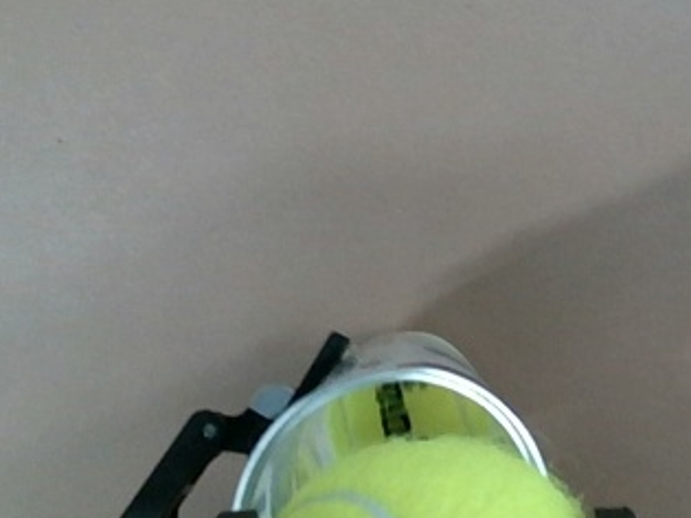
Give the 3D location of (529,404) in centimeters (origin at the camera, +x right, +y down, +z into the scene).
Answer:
(9.2, 7.3, 41.8)

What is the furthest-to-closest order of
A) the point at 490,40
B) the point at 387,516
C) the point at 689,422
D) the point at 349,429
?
1. the point at 689,422
2. the point at 490,40
3. the point at 349,429
4. the point at 387,516

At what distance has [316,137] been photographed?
1.332 feet

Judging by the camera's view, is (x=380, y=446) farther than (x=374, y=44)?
No

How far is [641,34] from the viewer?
0.363 meters

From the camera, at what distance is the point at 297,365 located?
1.436 feet

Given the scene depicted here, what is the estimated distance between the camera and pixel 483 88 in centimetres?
38.4

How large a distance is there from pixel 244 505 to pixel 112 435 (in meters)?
0.285

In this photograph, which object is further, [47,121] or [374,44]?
[47,121]

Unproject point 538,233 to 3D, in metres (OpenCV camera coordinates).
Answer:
(0.092, -0.012, 0.396)

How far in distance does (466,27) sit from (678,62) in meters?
0.098

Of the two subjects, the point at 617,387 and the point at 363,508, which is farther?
the point at 617,387

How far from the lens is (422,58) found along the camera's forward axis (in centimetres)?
38.6

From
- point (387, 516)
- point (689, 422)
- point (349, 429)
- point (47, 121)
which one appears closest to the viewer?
point (387, 516)

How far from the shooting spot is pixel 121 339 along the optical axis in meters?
0.453

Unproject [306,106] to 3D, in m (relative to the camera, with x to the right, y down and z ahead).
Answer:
(-0.017, -0.072, 0.403)

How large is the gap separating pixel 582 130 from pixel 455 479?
273 mm

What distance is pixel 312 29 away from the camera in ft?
1.291

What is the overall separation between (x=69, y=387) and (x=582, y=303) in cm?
26.7

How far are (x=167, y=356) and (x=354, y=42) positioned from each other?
18.5 cm

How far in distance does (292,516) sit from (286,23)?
0.958ft

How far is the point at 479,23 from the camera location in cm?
37.7

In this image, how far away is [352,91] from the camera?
1.302ft
